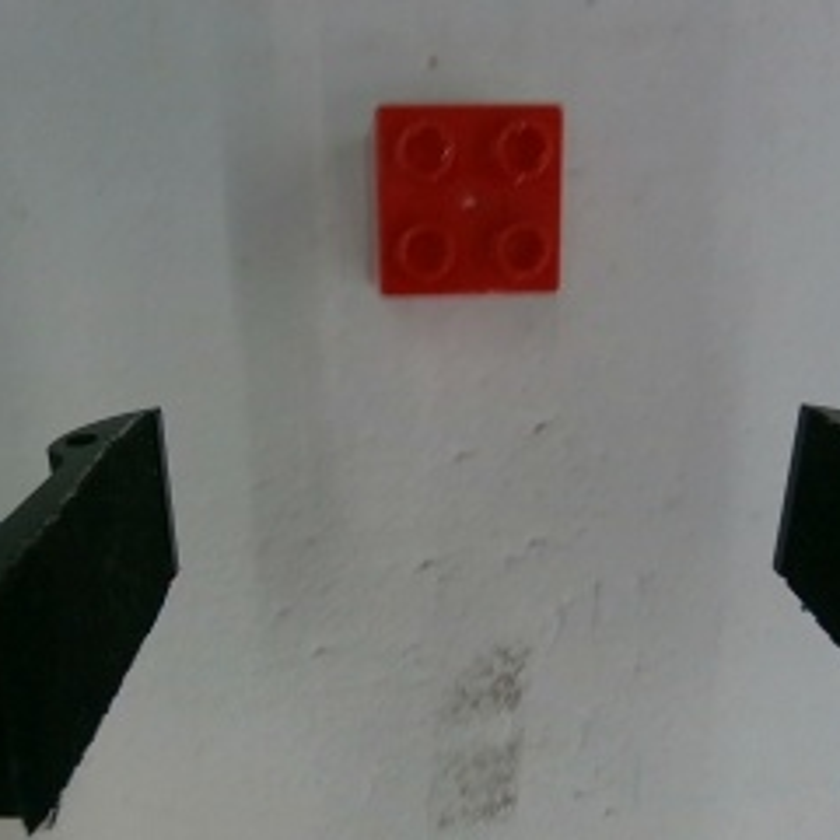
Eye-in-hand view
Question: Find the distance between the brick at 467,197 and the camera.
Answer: 13.1 cm

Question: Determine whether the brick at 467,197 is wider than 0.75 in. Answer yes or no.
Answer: Yes

